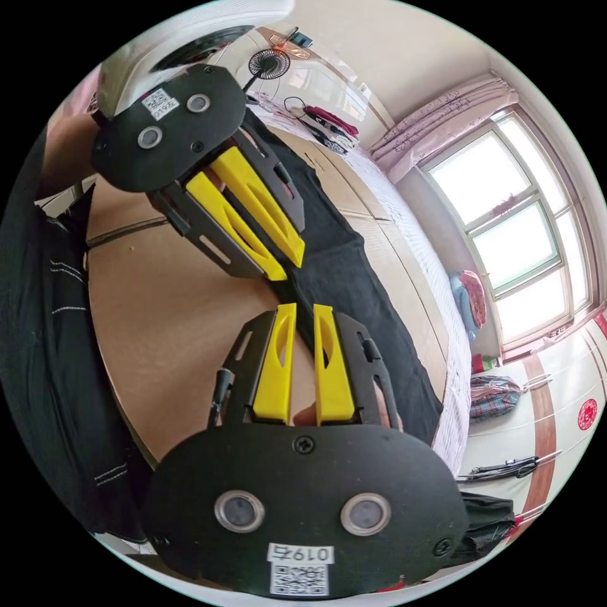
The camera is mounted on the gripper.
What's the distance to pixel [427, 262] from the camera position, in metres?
1.250 metres

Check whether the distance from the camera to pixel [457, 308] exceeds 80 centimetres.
yep

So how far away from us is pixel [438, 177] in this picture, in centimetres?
183.4 centimetres

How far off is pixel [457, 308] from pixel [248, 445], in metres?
2.369 metres

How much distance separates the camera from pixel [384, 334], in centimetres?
36.0 centimetres

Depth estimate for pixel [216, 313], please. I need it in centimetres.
19.8 centimetres

